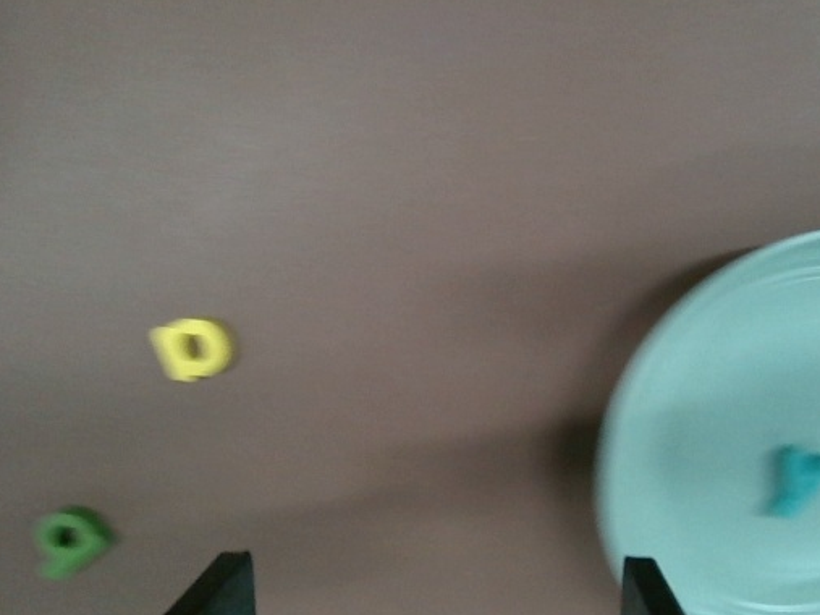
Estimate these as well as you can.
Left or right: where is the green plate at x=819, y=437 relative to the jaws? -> Right, no doubt.
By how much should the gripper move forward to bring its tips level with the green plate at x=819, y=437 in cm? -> 10.8 cm ahead.
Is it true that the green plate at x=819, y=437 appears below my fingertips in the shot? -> No.
